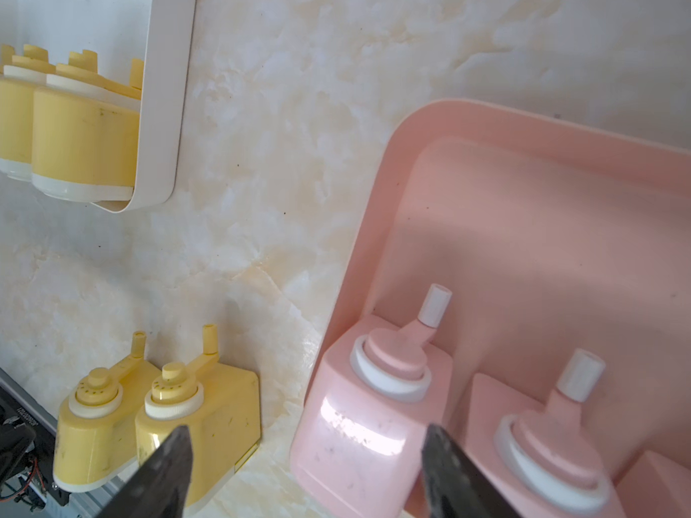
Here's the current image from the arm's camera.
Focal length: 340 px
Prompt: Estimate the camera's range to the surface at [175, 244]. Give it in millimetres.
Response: Looks like 270 mm.

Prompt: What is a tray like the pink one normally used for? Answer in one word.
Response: Holding

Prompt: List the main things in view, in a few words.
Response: Pink tray, white tray, pink containers, yellow containers, gripper fingers

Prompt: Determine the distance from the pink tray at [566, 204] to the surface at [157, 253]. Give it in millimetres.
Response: Roughly 292 mm in a straight line.

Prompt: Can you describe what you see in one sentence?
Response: Yellow and pink plastic containers with spout-like tops sit on a marbled surface, some in a white tray, some in or at the edge of a pink tray, and two yellow ones outside the trays.

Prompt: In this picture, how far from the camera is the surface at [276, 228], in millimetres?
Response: It's about 234 mm away.

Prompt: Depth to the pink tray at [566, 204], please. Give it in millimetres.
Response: It's about 173 mm away.

